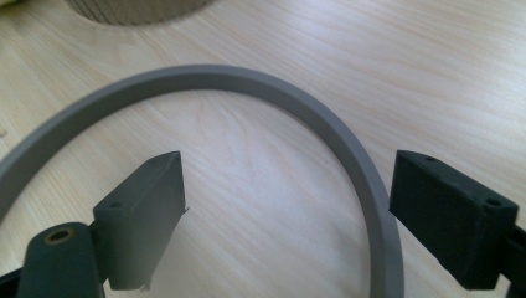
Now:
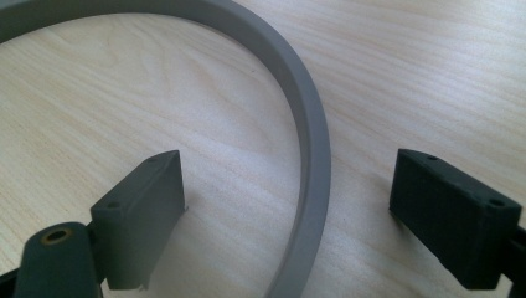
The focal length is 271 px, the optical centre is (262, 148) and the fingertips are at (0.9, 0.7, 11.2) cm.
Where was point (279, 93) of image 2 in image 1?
[350, 187]
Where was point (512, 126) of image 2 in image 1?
out of view
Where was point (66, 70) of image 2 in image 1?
[164, 145]
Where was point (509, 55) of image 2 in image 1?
out of view
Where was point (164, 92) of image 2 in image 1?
[248, 177]
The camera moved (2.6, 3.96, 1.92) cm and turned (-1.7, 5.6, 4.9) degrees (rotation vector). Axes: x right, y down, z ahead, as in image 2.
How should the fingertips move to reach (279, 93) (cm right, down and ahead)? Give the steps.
In image 1: (350, 187)
Lens distortion: small
With the camera's turn undone = (350, 187) rotated by (1.7, -5.6, -4.9) degrees = (324, 172)
Parallax in y = 172 - 93 = 79 px
Pixels from centre = 172 - 148 = 24 px
Depth = (focal length * move down - pixels from centre * move ahead) / parallax = (271 * 3.96 - 24 * 1.92) / 79 = (1073.16 - 46.08) / 79 = 1027.08 / 79 = 13.0 cm
Right of the camera = (x - centre x) * depth / focal length = (279 - 262) * 13.0 / 271 = 0.8 cm
Down from the camera = (y - centre y) * depth / focal length = (93 - 148) * 13.0 / 271 = -2.6 cm
From the fingertips = (right, down, depth) - fingertips = (0.8, -2.6, 13.0) - (0.9, 0.7, 11.2) = (-0.1, -3.3, 1.8) cm
Between the fingers? no
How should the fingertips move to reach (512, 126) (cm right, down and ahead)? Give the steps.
In image 1: out of view, so can't triangulate
Depth by eye: about 11.8 cm
Right of the camera = (x - centre x) * depth / focal length = (512 - 262) * 11.8 / 271 = 10.9 cm
Down from the camera = (y - centre y) * depth / focal length = (126 - 148) * 11.8 / 271 = -1.0 cm
From the fingertips = (right, down, depth) - fingertips = (10.9, -1.0, 11.8) - (0.9, 0.7, 11.2) = (10.0, -1.7, 0.6) cm
Between the fingers? no
